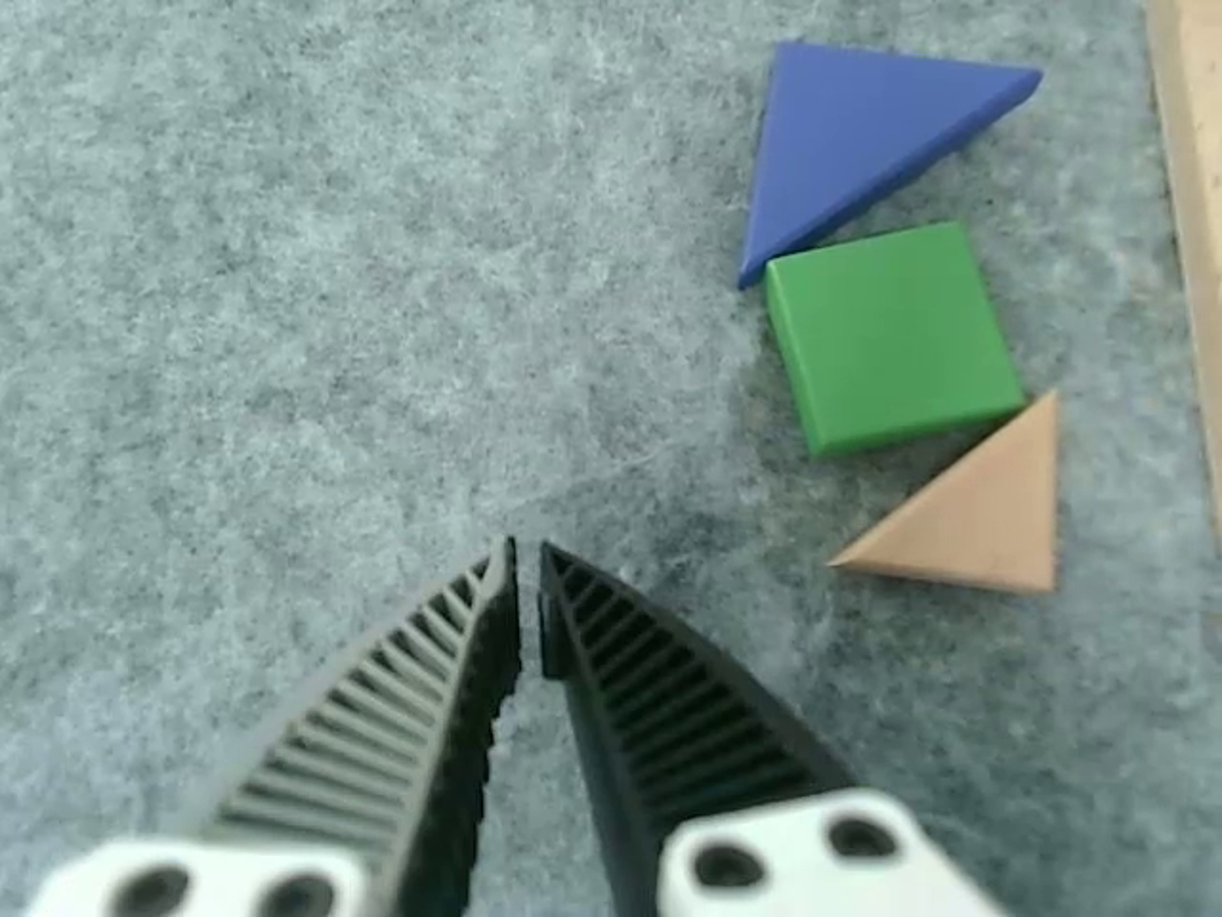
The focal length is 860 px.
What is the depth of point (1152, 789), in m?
0.138
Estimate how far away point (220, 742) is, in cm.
14.6
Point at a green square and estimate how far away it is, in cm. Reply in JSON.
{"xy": [890, 335], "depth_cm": 14.6}
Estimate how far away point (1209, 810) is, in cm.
13.7
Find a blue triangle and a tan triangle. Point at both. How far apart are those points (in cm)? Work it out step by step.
Blue triangle: at (862, 136), depth ≈ 15.5 cm
Tan triangle: at (974, 526), depth ≈ 13.9 cm
Gap across the image ≈ 7.0 cm
Depth gap = 15.5 - 13.9 = 1.6 cm
Straight-line distance = √(gap across the image² + depth gap²) = √(7.0² + 1.6²) = 7.2 cm
